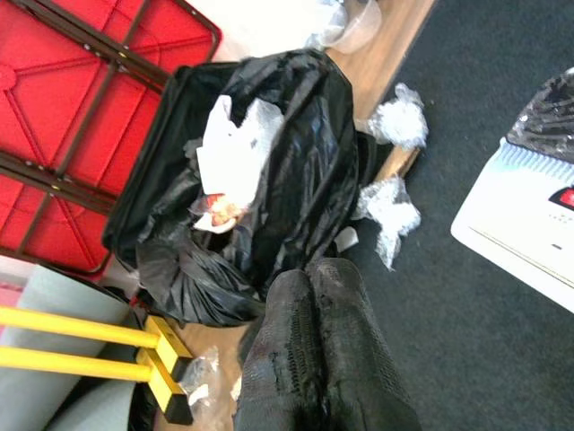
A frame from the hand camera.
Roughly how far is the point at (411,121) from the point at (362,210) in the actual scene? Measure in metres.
0.166m
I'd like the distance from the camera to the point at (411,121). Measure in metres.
0.598m
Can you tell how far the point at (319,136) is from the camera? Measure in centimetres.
62.0cm
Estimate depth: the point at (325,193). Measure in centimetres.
62.3cm
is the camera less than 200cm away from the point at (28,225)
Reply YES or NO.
YES
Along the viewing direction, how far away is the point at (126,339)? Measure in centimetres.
94.5cm
